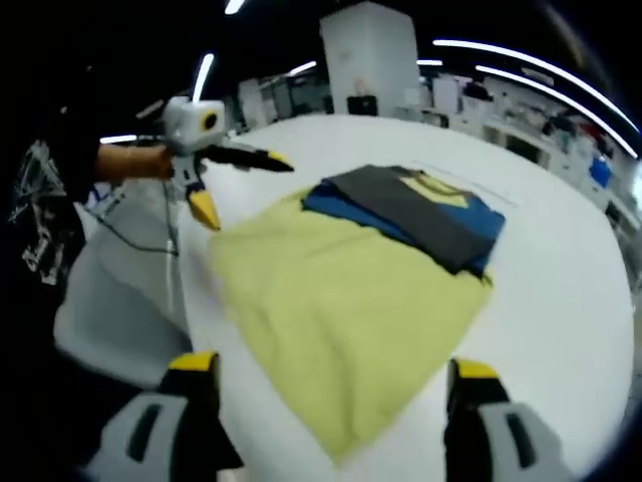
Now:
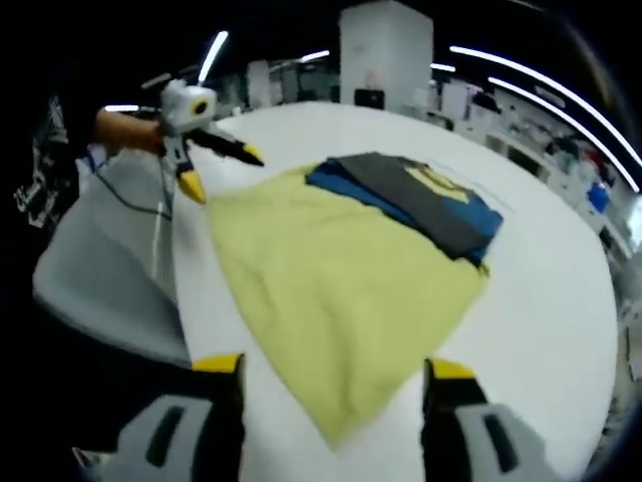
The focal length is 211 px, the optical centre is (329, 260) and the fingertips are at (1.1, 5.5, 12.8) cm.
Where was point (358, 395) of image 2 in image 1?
[361, 419]
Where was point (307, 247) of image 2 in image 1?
[306, 278]
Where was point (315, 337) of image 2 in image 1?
[317, 367]
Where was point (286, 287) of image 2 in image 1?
[288, 320]
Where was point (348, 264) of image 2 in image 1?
[346, 292]
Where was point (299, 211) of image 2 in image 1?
[297, 240]
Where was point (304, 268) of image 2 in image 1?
[304, 300]
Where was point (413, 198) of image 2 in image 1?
[409, 212]
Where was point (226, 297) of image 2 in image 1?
[233, 331]
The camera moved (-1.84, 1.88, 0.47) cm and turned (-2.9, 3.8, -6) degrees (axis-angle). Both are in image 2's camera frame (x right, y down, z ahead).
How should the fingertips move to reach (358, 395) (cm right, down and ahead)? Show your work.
Match in image 1: (361, 419)
Lens distortion: too large to triangulate
Depth: about 12.9 cm
Right of the camera: about 2.1 cm
Down from the camera: about 9.7 cm
Offset = (right, down, depth) - fingertips = (2.1, 9.7, 12.9) - (1.1, 5.5, 12.8) = (1.0, 4.2, 0.1) cm
Between the fingers? no
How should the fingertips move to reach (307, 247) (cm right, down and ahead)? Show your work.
Match in image 1: (306, 278)
Lens distortion: small
With the camera's turn undone = (306, 278) rotated by (2.9, -3.8, 6) degrees = (291, 264)
Shift in y = 264 - 247 = 17 px
Pixels from centre = 264 - 260 = 4 px
Depth = (focal length * move down - pixels from centre * move ahead) / shift = (211 * 1.88 - 4 * 0.47) / 17 = (396.68 - 1.88) / 17 = 394.8 / 17 = 23.2 cm
Right of the camera = (x - centre x) * depth / focal length = (307 - 329) * 23.2 / 211 = -2.4 cm
Down from the camera = (y - centre y) * depth / focal length = (247 - 260) * 23.2 / 211 = -1.4 cm
Offset = (right, down, depth) - fingertips = (-2.4, -1.4, 23.2) - (1.1, 5.5, 12.8) = (-3.5, -6.9, 10.4) cm
Between the fingers? no
